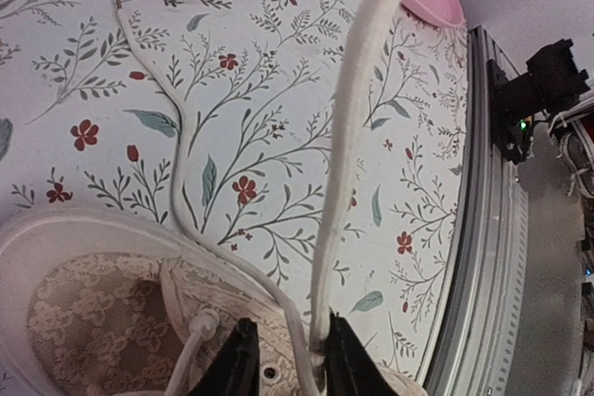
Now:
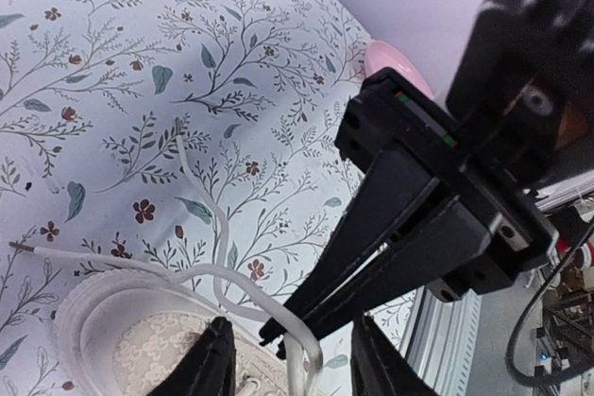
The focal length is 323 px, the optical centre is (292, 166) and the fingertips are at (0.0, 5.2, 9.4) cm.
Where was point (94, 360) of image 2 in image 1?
[5, 331]
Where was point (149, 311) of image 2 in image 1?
[70, 255]
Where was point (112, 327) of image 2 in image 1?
[21, 283]
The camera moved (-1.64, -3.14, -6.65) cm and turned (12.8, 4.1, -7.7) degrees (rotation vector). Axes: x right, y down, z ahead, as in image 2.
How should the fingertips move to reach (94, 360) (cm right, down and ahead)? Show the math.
In image 1: (5, 331)
Lens distortion: too large to triangulate
Estimated depth ≈ 11.0 cm
Right of the camera ≈ -9.0 cm
Down from the camera ≈ 8.9 cm
From the fingertips = (right, down, depth) − fingertips = (-9.0, 8.9, 11.0) − (0.0, 5.2, 9.4) = (-9.0, 3.7, 1.6) cm
Would the fingertips close on that exact spot? no
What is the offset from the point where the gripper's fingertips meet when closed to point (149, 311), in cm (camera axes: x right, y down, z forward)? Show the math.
In image 1: (70, 255)
Lens distortion: too large to triangulate
Estimated depth ≈ 13.9 cm
Right of the camera ≈ -7.1 cm
Down from the camera ≈ 7.2 cm
From the fingertips = (right, down, depth) − fingertips = (-7.1, 7.2, 13.9) − (0.0, 5.2, 9.4) = (-7.1, 2.0, 4.5) cm
Would the fingertips close on that exact spot? no
